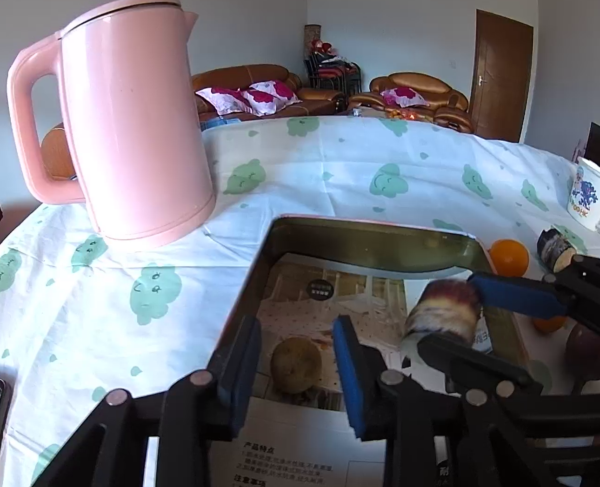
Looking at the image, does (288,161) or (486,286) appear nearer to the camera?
(486,286)

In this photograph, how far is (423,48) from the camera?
302.5 cm

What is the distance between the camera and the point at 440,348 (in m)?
0.10

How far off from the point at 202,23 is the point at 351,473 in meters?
3.28

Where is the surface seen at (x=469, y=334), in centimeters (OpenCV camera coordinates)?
(7.7, 4.1, 10.8)

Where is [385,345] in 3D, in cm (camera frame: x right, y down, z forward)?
(5.2, 6.2, 16.0)

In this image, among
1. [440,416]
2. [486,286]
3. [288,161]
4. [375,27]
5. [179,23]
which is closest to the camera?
[440,416]

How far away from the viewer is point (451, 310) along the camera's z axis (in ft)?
0.37

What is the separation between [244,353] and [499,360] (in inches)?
3.75

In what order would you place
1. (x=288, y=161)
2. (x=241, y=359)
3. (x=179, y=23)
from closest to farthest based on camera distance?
(x=241, y=359), (x=179, y=23), (x=288, y=161)

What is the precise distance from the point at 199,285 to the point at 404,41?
4.38 meters

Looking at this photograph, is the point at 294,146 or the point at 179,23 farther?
the point at 294,146

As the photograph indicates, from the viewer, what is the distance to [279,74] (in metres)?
3.02

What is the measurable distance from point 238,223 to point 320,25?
4669 millimetres

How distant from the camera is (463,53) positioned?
278.9 cm

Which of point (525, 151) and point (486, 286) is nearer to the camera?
point (486, 286)

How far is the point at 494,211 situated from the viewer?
289 millimetres

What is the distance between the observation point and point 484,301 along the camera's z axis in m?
0.12

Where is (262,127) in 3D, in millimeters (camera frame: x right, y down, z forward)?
(-50, -157, 359)

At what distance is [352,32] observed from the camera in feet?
10.93

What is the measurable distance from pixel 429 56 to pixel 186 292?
14.254 ft

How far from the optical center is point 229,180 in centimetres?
33.6

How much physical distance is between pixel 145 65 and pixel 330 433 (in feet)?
0.92
